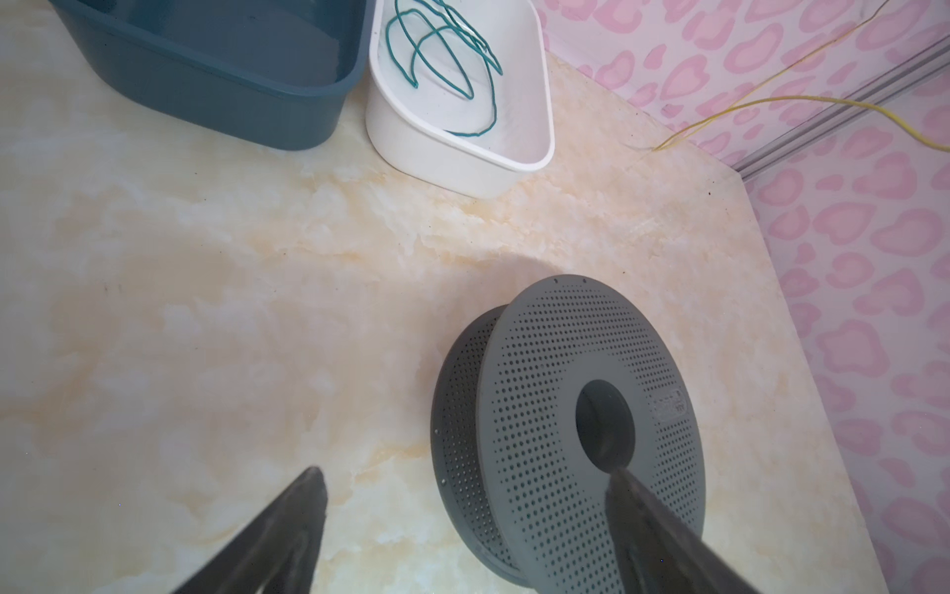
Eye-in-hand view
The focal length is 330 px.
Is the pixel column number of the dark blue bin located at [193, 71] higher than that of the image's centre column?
no
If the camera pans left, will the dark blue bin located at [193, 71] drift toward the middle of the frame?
yes
